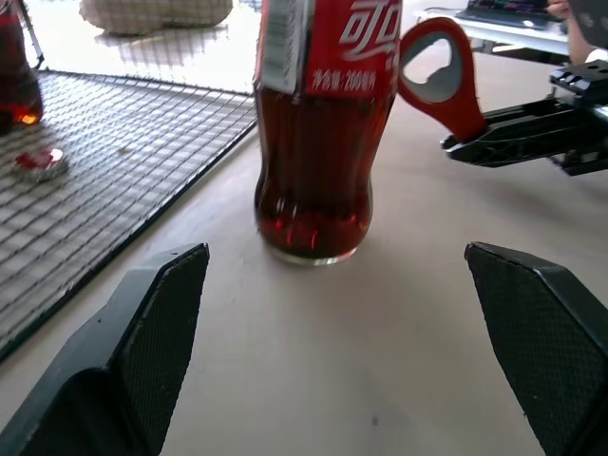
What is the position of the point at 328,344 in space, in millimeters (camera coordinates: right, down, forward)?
(9, 44, 142)

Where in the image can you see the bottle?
[318, 142]

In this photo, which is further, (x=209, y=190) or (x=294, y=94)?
(x=209, y=190)

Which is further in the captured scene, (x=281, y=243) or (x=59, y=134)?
(x=59, y=134)

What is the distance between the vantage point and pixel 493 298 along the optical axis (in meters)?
0.088

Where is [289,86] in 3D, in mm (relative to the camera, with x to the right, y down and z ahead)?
(-6, -53, 140)

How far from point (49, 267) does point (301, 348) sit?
113mm

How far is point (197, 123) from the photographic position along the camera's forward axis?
11.42 inches

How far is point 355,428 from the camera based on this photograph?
0.383 feet

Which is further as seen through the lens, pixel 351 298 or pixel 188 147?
pixel 188 147

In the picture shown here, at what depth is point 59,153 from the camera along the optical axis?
22.9 cm

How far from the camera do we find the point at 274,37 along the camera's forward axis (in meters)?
0.135

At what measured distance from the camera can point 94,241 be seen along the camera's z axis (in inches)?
6.85

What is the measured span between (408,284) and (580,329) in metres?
0.108

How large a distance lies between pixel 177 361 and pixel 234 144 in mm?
208

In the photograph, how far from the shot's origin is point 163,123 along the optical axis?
0.938ft

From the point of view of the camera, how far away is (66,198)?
20.1cm

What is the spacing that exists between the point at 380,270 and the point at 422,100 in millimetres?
100
